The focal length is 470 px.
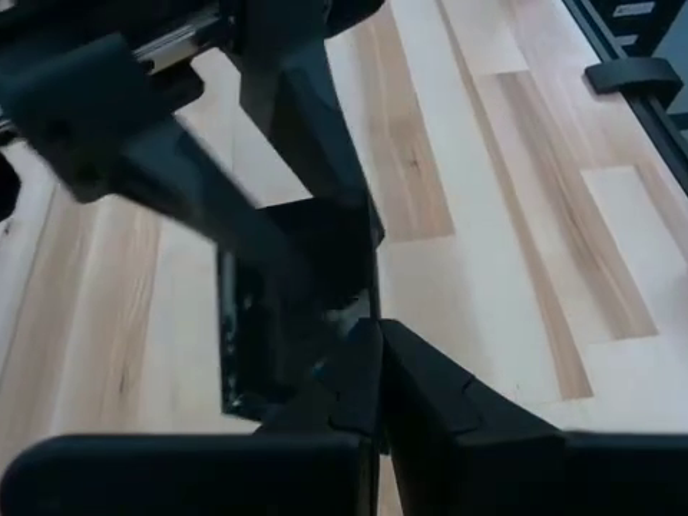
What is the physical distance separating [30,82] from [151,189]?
40 millimetres

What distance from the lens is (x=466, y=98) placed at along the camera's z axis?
1.096ft

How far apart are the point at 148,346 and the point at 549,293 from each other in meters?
0.217

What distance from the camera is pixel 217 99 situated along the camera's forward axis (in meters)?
0.348

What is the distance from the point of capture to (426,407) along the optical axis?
68mm

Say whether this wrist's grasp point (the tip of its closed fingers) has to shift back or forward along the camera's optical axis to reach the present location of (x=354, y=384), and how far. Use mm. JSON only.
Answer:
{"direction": "back", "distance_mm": 37}

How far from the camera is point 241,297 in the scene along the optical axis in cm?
13.5

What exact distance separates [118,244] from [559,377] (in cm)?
25.9

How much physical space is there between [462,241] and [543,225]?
50 mm

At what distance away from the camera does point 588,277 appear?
9.98 inches

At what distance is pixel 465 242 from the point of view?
269mm

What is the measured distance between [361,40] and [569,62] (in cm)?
16.0

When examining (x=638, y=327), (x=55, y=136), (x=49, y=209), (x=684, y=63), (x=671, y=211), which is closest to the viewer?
(x=55, y=136)

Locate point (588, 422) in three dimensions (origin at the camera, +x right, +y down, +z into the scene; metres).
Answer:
(0.113, 0.076, 0.214)

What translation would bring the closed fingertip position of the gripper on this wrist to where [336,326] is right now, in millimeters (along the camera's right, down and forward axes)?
(-11, -1, 19)

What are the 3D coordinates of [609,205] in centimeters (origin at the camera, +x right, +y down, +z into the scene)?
(15.9, -3.1, 27.8)

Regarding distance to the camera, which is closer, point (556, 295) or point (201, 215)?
point (201, 215)

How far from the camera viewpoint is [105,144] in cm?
11.0

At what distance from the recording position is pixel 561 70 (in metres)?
0.344

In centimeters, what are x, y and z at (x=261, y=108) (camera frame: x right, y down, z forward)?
(-2.7, -4.8, 14.9)

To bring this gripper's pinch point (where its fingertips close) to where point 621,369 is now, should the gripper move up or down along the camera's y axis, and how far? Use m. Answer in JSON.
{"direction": "down", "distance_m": 0.034}

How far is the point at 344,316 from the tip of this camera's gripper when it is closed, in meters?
0.021

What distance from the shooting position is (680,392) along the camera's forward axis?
21.9 cm

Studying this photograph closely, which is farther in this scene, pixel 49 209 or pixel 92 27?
pixel 49 209

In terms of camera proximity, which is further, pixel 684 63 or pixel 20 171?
pixel 684 63

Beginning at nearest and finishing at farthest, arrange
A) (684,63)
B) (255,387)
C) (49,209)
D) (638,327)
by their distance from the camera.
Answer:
(255,387) → (638,327) → (49,209) → (684,63)

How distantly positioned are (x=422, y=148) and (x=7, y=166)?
23.4 centimetres
